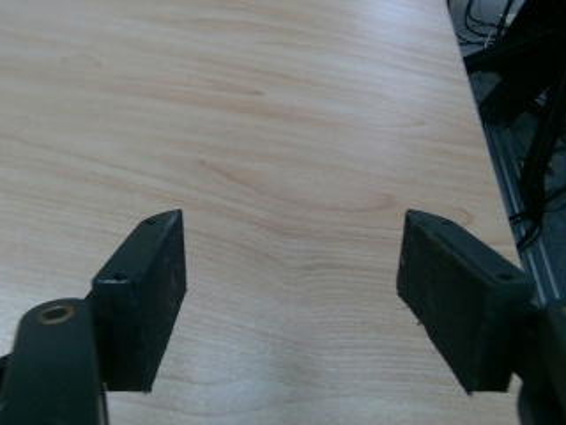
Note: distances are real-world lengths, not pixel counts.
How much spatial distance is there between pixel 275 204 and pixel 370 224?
4.6 cm

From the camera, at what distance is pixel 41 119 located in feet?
0.577

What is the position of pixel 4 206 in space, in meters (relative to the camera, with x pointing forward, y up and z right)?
(0.150, 0.003, -0.114)

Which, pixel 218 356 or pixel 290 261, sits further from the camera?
pixel 290 261

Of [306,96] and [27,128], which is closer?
[27,128]

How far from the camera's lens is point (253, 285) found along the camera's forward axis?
156 millimetres

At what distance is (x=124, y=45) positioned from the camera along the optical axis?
8.39 inches

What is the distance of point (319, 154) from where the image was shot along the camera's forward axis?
0.200 metres

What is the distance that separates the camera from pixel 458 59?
10.84 inches

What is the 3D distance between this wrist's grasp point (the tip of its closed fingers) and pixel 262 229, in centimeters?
5.9

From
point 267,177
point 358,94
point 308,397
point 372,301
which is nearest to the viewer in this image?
point 308,397

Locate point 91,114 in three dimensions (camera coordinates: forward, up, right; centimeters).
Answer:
(18.4, 4.8, -9.5)

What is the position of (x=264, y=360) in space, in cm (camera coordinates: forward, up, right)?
(14.2, -5.5, -0.7)

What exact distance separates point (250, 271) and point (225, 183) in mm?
45

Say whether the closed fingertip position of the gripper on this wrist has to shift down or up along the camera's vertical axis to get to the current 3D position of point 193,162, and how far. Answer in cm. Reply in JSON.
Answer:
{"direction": "up", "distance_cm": 3.0}

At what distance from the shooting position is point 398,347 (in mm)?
155

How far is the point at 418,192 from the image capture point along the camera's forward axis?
20.1 cm

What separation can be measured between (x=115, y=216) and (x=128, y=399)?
0.234ft

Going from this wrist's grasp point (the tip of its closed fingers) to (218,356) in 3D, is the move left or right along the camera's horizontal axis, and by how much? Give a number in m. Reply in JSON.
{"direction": "left", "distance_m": 0.026}

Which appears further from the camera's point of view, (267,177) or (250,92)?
(250,92)

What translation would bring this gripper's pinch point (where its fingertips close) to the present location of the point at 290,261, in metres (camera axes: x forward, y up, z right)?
(0.052, -0.014, 0.001)

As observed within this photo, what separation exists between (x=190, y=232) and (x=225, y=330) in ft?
0.143

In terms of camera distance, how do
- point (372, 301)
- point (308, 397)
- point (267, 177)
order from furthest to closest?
point (267, 177) → point (372, 301) → point (308, 397)

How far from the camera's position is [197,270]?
15.4 centimetres

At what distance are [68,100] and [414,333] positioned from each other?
0.194 meters

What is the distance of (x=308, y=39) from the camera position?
0.250 meters

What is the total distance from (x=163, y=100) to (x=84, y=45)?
0.060 meters
